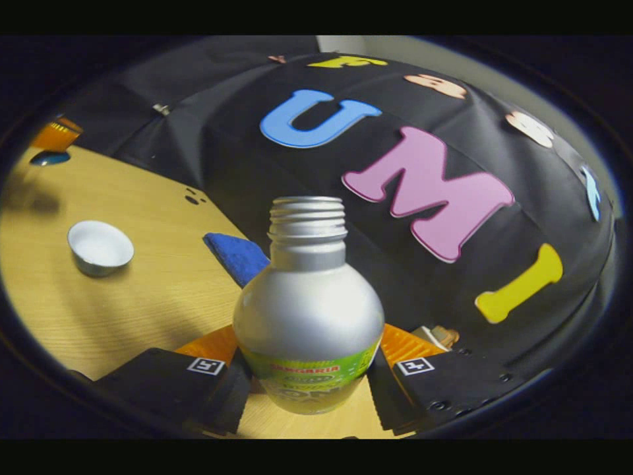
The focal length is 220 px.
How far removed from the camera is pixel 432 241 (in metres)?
0.43

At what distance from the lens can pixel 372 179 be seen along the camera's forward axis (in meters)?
0.46

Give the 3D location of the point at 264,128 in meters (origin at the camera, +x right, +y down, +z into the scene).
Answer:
(-0.144, -0.350, 0.506)

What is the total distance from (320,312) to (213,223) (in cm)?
48.7

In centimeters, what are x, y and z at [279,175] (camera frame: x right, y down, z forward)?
(-9.7, -18.7, 52.2)

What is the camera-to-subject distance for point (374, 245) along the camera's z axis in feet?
1.56

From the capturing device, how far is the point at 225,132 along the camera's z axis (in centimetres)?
52.5

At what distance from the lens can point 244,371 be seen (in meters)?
0.08

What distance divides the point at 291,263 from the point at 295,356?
0.04m

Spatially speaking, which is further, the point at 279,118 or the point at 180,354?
the point at 279,118

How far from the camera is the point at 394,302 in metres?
0.47

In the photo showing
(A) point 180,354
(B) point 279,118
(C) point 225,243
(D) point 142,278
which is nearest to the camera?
(A) point 180,354

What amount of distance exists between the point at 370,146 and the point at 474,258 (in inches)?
15.83

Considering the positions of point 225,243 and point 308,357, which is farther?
point 225,243

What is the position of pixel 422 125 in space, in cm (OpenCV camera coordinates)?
(27.8, -33.1, 41.8)

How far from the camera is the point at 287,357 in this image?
69 millimetres

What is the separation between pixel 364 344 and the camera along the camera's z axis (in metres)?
0.08

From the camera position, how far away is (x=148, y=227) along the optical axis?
257mm

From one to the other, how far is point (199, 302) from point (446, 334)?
566 mm

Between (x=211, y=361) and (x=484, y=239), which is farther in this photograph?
(x=484, y=239)

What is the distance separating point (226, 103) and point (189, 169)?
270 mm

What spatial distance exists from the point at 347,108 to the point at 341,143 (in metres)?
0.13

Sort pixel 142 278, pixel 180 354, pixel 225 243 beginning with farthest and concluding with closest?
1. pixel 225 243
2. pixel 142 278
3. pixel 180 354
